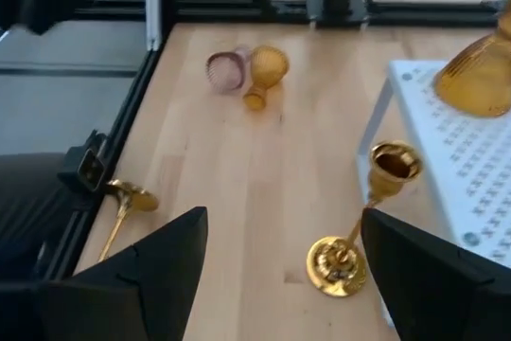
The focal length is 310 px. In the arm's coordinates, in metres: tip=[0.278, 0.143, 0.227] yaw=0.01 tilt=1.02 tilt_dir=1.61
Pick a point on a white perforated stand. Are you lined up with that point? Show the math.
White perforated stand: at (492, 157)
Spot straight below the gripper: (277, 337)
Gap right in the picture ≈ 0.170 m
Gap up in the picture ≈ 0.102 m
Picture right, in the arm's axes = (cos(yaw), sin(yaw)) = (cos(0.01), sin(0.01)) = (1.000, 0.010)
Picture up, in the arm's axes = (-sin(yaw), cos(yaw)) = (-0.010, 1.000)
Move = gap right × picture right + gap up × picture up = 0.170 × (1.000, 0.010) + 0.102 × (-0.010, 1.000) = (0.169, 0.104) m
Target = tip + move = (0.278, 0.143) + (0.169, 0.104) = (0.447, 0.247) m
Distance to move = √(0.169² + 0.104²) = 0.198 m
Lined up (within 0.02 m)? 0.198 ≥ 0.02, so no
